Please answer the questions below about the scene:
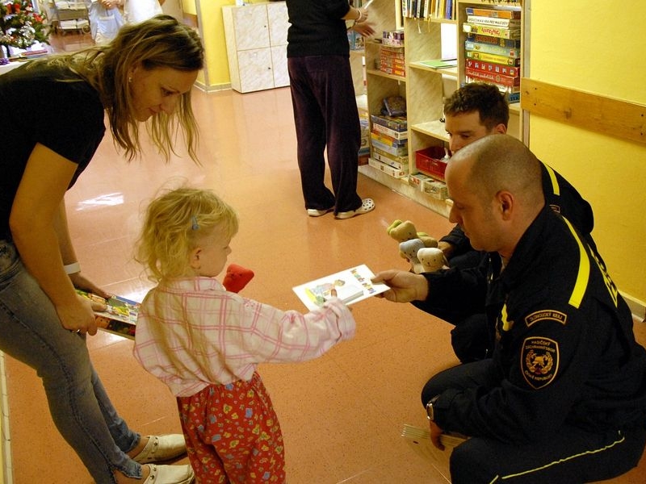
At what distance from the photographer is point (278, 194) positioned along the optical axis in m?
5.02

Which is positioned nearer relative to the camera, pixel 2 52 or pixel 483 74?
pixel 483 74

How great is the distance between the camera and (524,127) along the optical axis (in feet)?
10.8

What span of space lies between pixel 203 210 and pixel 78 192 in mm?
4159

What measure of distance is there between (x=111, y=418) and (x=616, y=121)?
230 cm

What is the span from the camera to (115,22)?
747 cm

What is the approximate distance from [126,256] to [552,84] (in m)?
2.67

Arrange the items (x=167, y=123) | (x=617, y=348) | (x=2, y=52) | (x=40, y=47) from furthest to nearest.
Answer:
(x=40, y=47), (x=2, y=52), (x=167, y=123), (x=617, y=348)

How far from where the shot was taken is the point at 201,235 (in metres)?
1.58

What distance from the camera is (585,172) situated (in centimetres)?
299

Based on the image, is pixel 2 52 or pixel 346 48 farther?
pixel 2 52

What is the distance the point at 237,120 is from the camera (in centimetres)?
724

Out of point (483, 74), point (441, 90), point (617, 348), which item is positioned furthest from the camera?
point (441, 90)

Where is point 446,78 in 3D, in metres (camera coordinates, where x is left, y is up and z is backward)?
(-0.83, 1.10, -4.41)

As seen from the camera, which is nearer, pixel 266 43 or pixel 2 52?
pixel 2 52

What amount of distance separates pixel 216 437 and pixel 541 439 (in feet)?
2.66

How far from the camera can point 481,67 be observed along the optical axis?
12.1ft

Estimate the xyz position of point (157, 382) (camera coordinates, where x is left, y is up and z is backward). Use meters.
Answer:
(0.71, -0.61, -2.85)

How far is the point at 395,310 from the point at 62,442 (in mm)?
1588

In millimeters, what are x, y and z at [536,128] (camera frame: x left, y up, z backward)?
(-1050, 558, -3224)

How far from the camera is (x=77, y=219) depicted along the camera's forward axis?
475 centimetres

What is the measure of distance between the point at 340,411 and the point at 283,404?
0.78 ft

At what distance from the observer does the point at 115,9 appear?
7360mm
